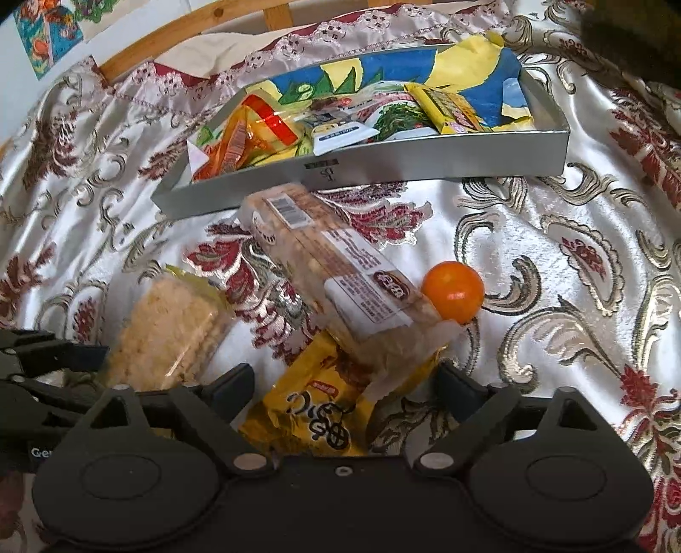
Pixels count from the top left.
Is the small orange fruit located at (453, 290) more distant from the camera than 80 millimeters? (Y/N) Y
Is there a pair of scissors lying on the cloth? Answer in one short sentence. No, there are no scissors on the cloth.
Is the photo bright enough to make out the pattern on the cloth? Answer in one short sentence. Yes, the light is good enough to see the pattern on the cloth clearly.
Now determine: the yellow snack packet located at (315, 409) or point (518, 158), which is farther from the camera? point (518, 158)
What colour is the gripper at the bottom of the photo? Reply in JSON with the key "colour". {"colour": "black"}
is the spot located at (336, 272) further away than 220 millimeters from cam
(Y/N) N
